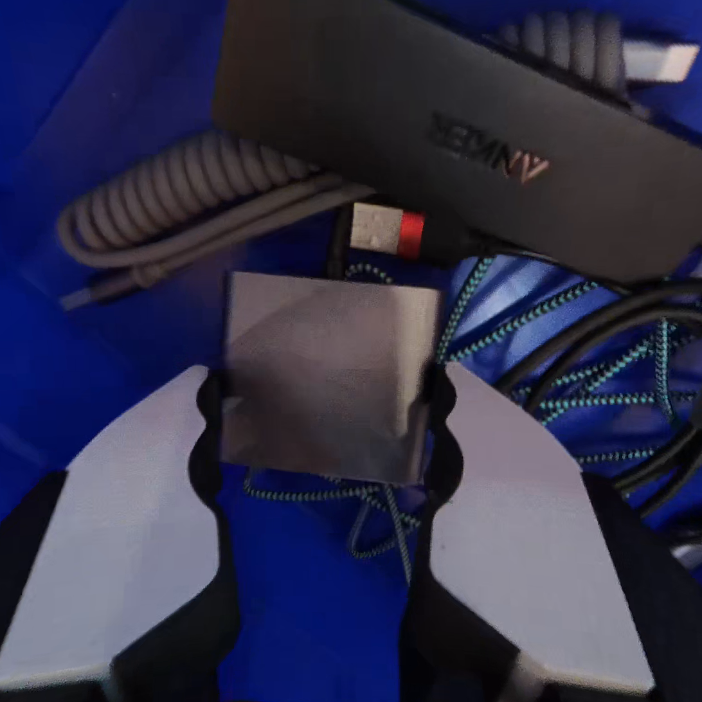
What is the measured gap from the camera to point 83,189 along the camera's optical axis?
0.485 feet

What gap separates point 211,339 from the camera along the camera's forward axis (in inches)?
6.59

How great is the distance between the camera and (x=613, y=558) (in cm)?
7.4

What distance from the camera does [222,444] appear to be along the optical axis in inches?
5.21

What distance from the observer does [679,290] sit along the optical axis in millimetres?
127

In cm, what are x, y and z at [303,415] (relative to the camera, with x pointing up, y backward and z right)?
(-1.7, -12.9, -1.2)

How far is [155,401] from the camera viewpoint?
107 mm

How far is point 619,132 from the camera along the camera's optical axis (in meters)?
0.109

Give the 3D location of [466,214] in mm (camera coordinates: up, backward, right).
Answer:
(29, -121, 25)

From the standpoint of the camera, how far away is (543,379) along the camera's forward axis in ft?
0.461

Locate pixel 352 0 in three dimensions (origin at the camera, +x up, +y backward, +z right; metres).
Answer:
(0.061, -0.099, 0.000)

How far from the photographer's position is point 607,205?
117 mm
